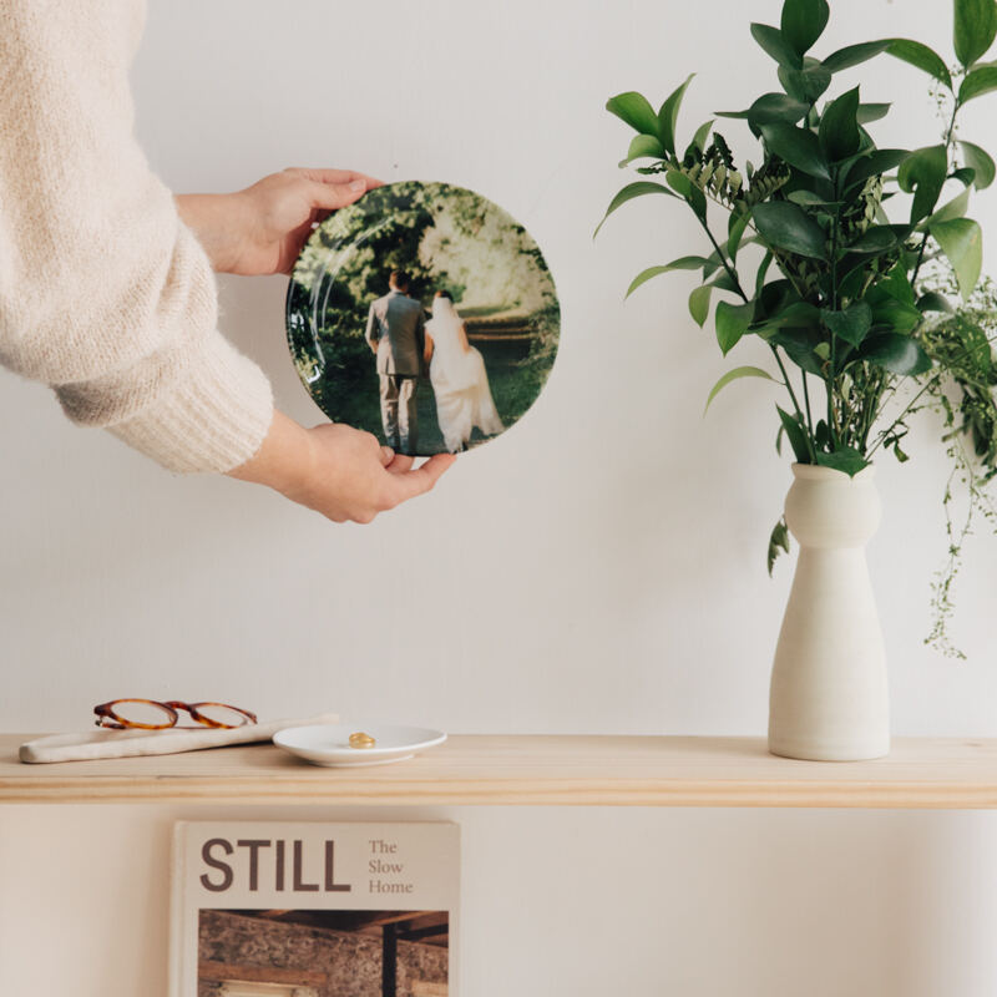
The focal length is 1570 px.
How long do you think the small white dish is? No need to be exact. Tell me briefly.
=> Looks like 12 centimetres.
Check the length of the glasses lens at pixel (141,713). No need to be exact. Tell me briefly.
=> Probably 5 centimetres.
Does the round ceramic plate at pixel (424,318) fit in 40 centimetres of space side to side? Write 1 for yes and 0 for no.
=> 1
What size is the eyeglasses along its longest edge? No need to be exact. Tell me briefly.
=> About 13 centimetres.
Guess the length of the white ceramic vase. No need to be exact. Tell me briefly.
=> Looks like 21 centimetres.
